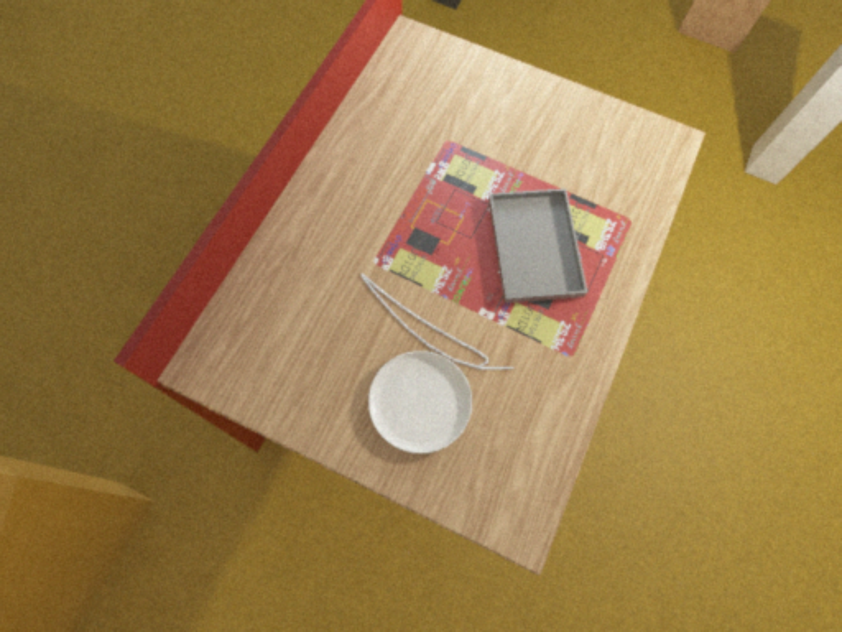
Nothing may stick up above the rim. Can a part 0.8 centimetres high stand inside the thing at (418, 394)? Yes.
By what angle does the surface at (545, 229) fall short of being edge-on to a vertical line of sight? 90°.
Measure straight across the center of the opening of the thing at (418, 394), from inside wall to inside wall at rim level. 17.9 centimetres.
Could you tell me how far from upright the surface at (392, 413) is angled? 90°.
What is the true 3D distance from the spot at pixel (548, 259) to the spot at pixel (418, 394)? 37.3 centimetres.
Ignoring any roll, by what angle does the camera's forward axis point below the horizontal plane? 69°.
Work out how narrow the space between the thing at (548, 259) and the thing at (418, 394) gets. 16.0 centimetres.
